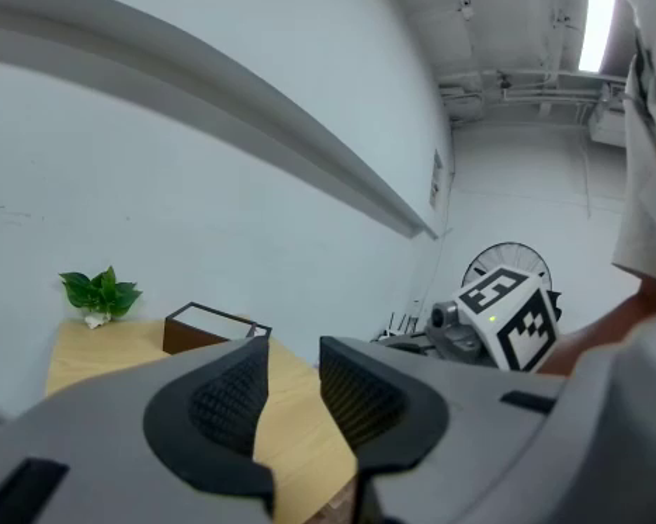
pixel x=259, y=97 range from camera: 518 millimetres
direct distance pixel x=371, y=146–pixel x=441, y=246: 2100 millimetres
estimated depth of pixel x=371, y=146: 930 millimetres
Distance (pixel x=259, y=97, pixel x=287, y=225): 493 millimetres
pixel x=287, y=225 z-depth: 852 millimetres
